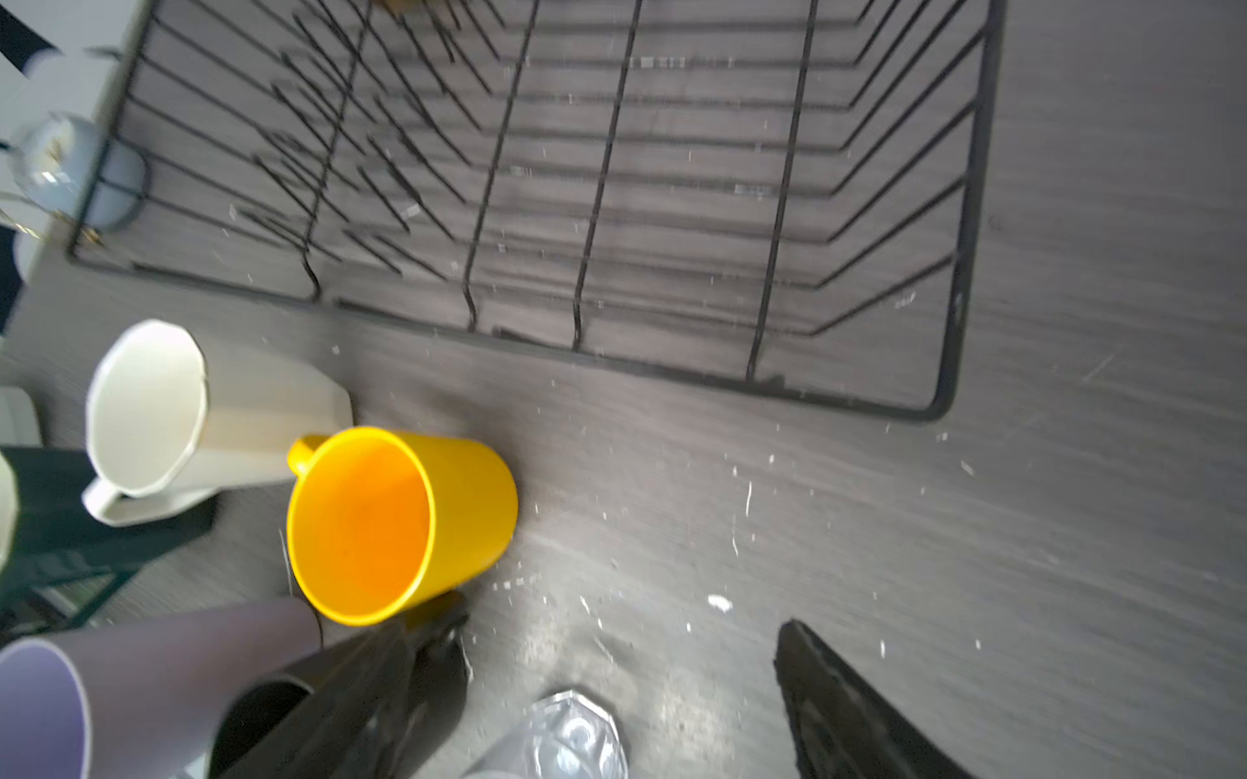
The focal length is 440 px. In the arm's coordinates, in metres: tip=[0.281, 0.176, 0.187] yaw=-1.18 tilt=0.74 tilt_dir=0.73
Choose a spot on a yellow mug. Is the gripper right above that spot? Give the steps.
Yellow mug: at (397, 520)
Where the gripper would land: (678, 549)
Error right in the picture ≈ -0.163 m
Error up in the picture ≈ 0.017 m
Picture right, in the arm's axes = (cos(yaw), sin(yaw)) = (cos(-1.18), sin(-1.18)) = (0.381, -0.925)
Picture up, in the arm's axes = (-sin(yaw), cos(yaw)) = (0.925, 0.381)
Move = error right × picture right + error up × picture up = -0.163 × (0.381, -0.925) + 0.017 × (0.925, 0.381) = (-0.046, 0.157) m
Goal = tip + move = (0.281, 0.176) + (-0.046, 0.157) = (0.235, 0.333) m
Distance to move = √((-0.046)² + 0.157²) = 0.164 m
Lined up (within 0.02 m)? 0.164 ≥ 0.02, so no
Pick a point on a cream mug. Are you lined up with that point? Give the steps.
Cream mug: at (154, 410)
Where the gripper would land: (678, 549)
Error right in the picture ≈ -0.293 m
Error up in the picture ≈ 0.079 m
Picture right, in the arm's axes = (cos(yaw), sin(yaw)) = (cos(-1.18), sin(-1.18)) = (0.381, -0.925)
Picture up, in the arm's axes = (-sin(yaw), cos(yaw)) = (0.925, 0.381)
Move = error right × picture right + error up × picture up = -0.293 × (0.381, -0.925) + 0.079 × (0.925, 0.381) = (-0.039, 0.301) m
Goal = tip + move = (0.281, 0.176) + (-0.039, 0.301) = (0.242, 0.477) m
Distance to move = √((-0.039)² + 0.301²) = 0.304 m
Lined up (within 0.02 m)? 0.304 ≥ 0.02, so no
